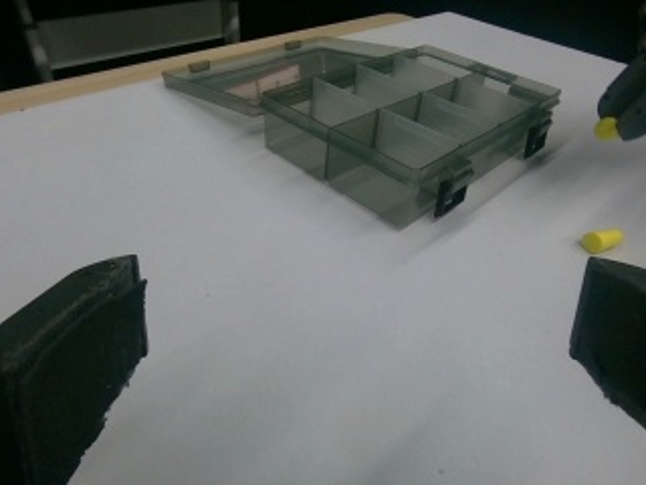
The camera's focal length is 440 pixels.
Pick the nearer of point [642, 87] and point [212, 85].
(a) point [212, 85] (b) point [642, 87]
Answer: b
Give me the range from the camera to point [544, 308].
(a) 0.349 meters (b) 0.221 meters
Answer: b
is point [582, 186] more distant from the lens than point [568, 322]
(a) Yes (b) No
Answer: a
How far apart are point [471, 87] and point [582, 186] in real space, point to point?
(a) 0.067 meters (b) 0.110 meters
Answer: b
How far apart, point to point, are point [568, 322] and point [572, 150]?
(a) 0.399 meters (b) 0.102 meters (c) 0.052 meters (d) 0.202 meters
Answer: d
